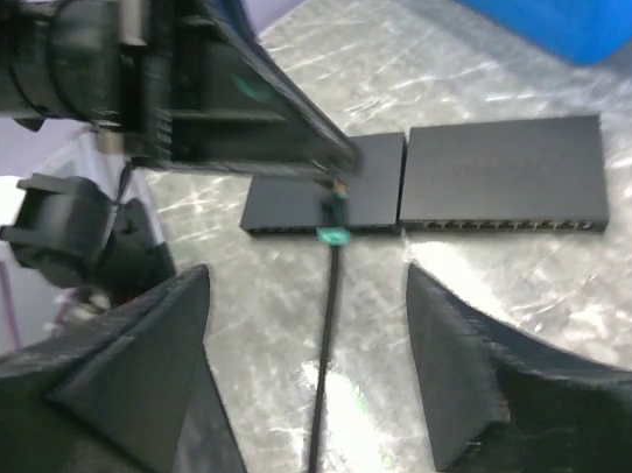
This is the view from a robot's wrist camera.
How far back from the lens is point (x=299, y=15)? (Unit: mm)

616 mm.

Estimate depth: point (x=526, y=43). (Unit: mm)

458 mm.

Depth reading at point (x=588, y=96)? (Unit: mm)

409 mm.

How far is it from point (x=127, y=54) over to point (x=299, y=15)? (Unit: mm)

488 mm.

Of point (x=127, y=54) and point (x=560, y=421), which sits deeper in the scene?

Point (x=127, y=54).

